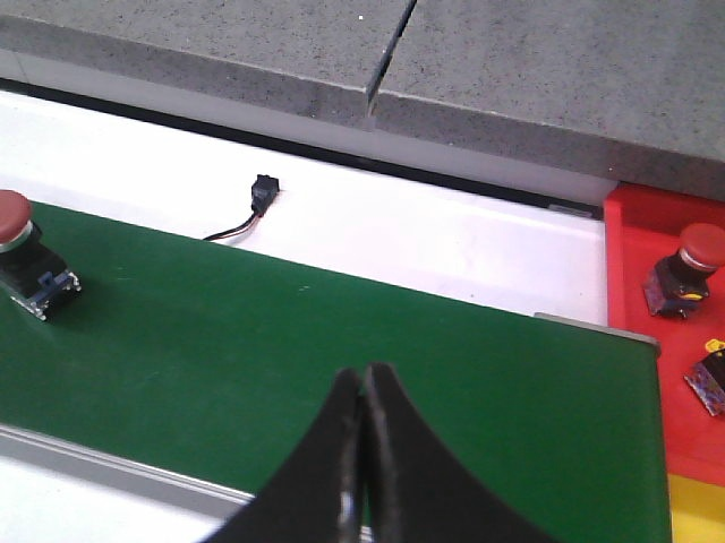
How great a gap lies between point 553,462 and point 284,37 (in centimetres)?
40.4

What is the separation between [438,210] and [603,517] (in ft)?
0.940

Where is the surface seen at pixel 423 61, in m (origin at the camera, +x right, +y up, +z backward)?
(0.056, 0.172, -0.488)

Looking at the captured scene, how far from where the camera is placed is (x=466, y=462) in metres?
0.298

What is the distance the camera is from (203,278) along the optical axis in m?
0.361

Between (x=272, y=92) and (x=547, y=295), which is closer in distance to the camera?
(x=547, y=295)

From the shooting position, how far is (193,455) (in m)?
0.292

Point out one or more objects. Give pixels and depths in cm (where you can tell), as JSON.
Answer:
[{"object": "red button", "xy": [682, 269], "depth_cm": 40.6}, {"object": "red tray", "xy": [664, 338]}]

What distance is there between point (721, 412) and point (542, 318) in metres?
0.150

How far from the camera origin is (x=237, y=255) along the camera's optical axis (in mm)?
374

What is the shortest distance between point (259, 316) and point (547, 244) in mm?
270

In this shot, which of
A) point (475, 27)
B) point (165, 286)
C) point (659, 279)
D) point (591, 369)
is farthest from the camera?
point (475, 27)

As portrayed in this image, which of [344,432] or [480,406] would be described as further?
[480,406]

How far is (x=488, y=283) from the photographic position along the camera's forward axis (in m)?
0.457

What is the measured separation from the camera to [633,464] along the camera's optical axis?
0.989 ft

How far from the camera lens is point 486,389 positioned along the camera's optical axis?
32.4 centimetres

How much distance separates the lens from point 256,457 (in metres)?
0.293

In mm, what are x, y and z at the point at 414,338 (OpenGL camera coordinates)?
(34, -49, -341)
